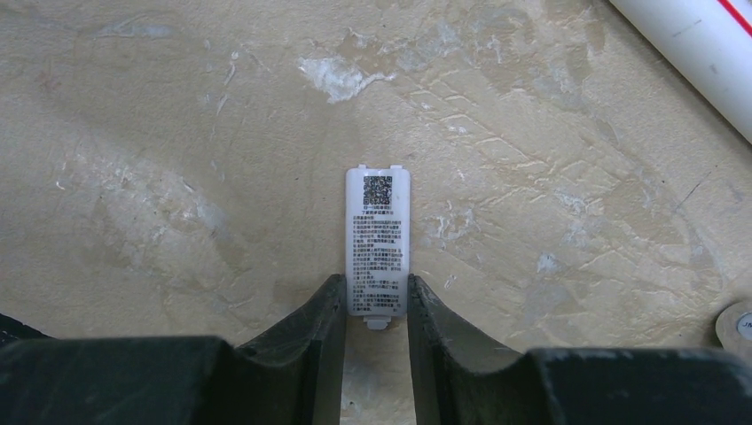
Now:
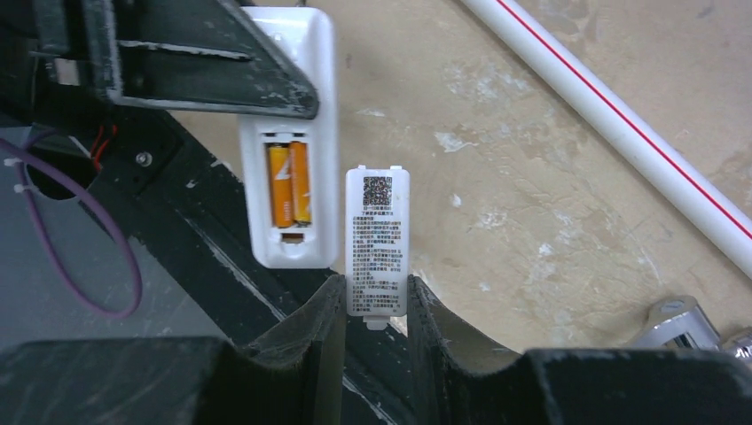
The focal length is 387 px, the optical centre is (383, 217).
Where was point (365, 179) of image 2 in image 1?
moved
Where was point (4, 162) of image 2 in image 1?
out of view
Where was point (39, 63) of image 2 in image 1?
out of view
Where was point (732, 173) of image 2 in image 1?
out of view
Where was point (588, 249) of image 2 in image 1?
[616, 248]
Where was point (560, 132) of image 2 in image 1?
[555, 29]
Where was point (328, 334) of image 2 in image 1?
on the gripper
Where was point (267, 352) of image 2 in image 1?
on the gripper
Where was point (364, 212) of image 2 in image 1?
moved
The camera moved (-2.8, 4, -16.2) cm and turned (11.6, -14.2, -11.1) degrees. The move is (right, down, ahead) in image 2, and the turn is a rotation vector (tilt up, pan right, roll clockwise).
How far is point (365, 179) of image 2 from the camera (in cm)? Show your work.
Match in image 1: it moved, so can't triangulate
Depth by eye ≈ 14.2 cm
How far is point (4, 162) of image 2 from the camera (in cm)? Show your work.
Match in image 1: out of view, so can't triangulate
Depth by eye ≈ 37.9 cm
